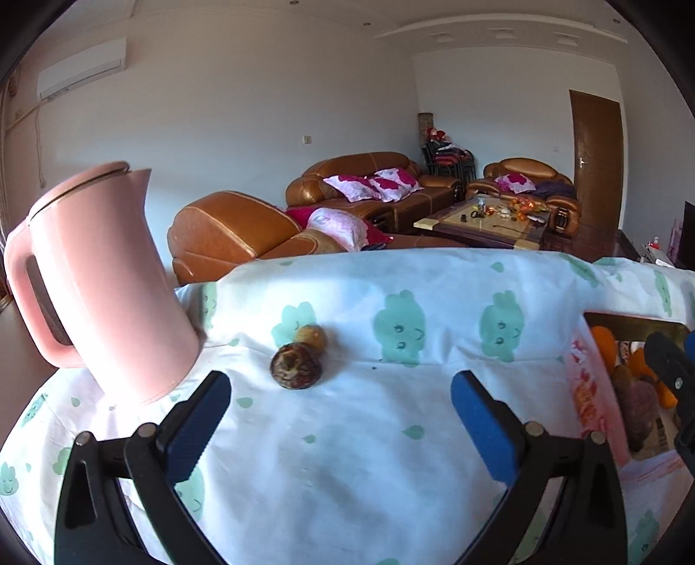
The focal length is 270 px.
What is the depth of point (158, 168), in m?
1.506
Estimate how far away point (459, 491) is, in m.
0.113
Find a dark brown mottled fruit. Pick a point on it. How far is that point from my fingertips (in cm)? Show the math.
Where the fingertips would meet: pixel (339, 366), depth ≈ 13.1 cm
Dark brown mottled fruit: pixel (295, 367), depth ≈ 19.5 cm
Forward = object depth - fingertip depth = 19.5 - 13.1 = 6.4 cm
Right of the fingertips ≈ -3.3 cm
Down from the fingertips ≈ 1.9 cm
Total distance = √(forward² + right² + down²) = √(6.4² + (-3.3)² + 1.9²) = 7.4 cm
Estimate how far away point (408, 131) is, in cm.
346.8
